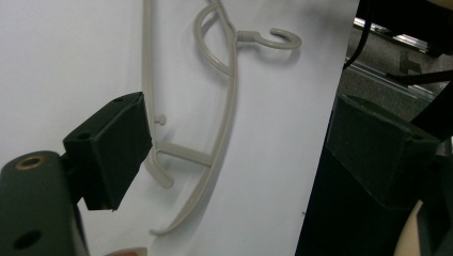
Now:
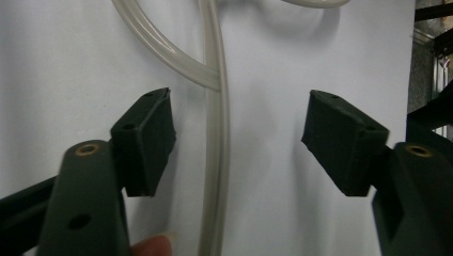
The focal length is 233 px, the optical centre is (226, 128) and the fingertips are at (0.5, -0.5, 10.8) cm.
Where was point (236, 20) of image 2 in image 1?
[246, 55]
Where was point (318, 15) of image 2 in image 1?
[289, 52]
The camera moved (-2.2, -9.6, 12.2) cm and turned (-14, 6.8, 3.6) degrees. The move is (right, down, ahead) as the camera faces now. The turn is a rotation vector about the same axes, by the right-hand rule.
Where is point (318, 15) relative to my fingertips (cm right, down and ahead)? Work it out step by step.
Same point in image 1: (289, 52)
Lens distortion: small
With the camera's turn undone = (289, 52) rotated by (14, -6.8, -3.6) degrees = (259, -18)
Parallax in x = 259 − 318 = -59 px
Pixels from centre = 259 − 226 = 33 px
Depth = (focal length × move right − pixels from centre × move ahead) ÷ parallax = (233 × (-2.2) − 33 × 12.2) ÷ (-59) = (-512.6 − 402.6) ÷ (-59) = -915.2 ÷ (-59) = 15.5 cm
Right of the camera = (x − centre x) × depth ÷ focal length = (318 − 226) × 15.5 ÷ 233 = 6.1 cm
Down from the camera = (y − centre y) × depth ÷ focal length = (15 − 128) × 15.5 ÷ 233 = -7.5 cm
From the fingertips = (right, down, depth) − fingertips = (6.1, -7.5, 15.5) − (0.5, -0.5, 10.8) = (5.6, -7.0, 4.7) cm
Between the fingers? no
